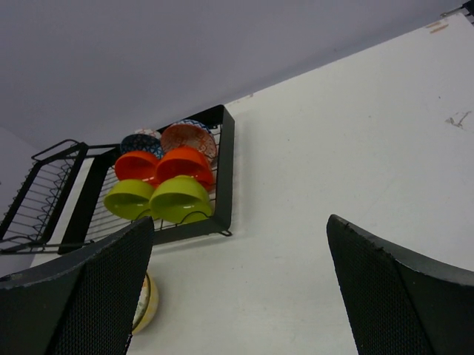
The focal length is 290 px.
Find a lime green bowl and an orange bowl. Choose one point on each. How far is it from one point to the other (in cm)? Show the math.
Lime green bowl: pixel (180, 200), depth ≈ 54.2 cm
Orange bowl: pixel (183, 160), depth ≈ 52.8 cm
Difference across the image ≈ 7.2 cm
Depth difference = 54.2 - 52.8 = 1.4 cm
Distance = √(difference across the image² + depth difference²) = √(7.2² + 1.4²) = 7.3 cm
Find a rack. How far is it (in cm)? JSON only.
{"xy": [32, 217], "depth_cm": 84.2}
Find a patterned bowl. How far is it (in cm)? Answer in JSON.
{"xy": [187, 132], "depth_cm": 58.4}
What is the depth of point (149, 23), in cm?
59.9
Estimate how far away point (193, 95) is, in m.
0.751
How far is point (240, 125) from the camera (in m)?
0.667
